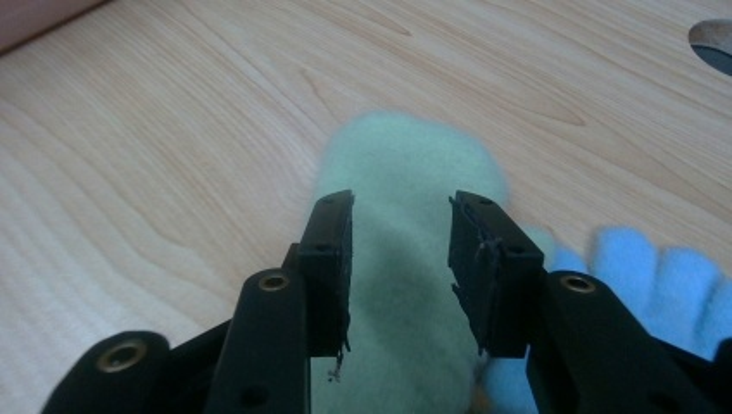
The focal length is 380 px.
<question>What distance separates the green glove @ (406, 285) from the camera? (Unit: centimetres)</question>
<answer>11.0 centimetres</answer>
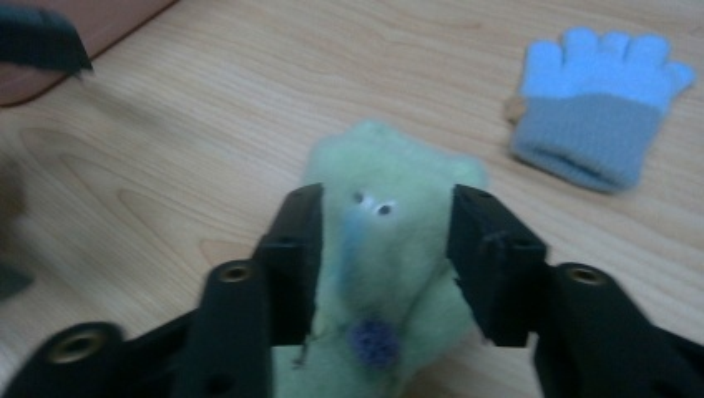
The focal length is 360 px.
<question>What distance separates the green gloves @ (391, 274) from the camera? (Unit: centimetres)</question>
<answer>9.9 centimetres</answer>
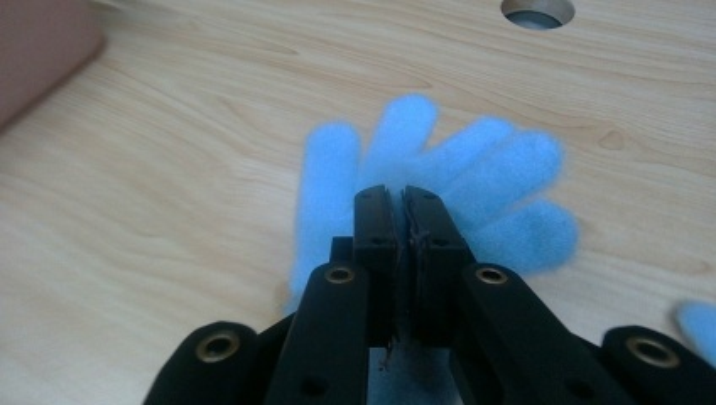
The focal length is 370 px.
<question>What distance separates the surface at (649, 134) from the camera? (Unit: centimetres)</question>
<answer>19.6 centimetres</answer>
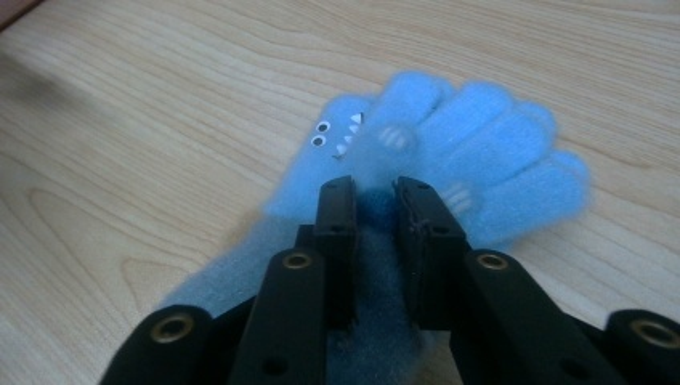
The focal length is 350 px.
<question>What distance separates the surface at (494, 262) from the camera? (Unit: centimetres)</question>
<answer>7.2 centimetres</answer>
